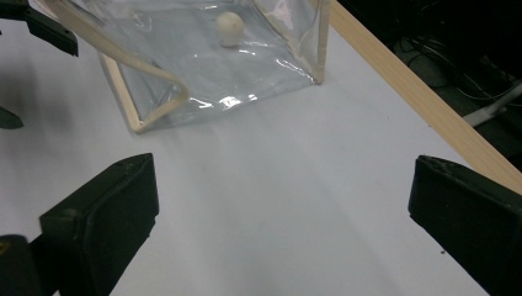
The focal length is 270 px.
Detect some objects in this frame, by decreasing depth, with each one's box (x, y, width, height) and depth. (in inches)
- white ball: [217, 12, 27, 35], 15.2 in
- clear plastic bag: [42, 0, 287, 132], 13.4 in

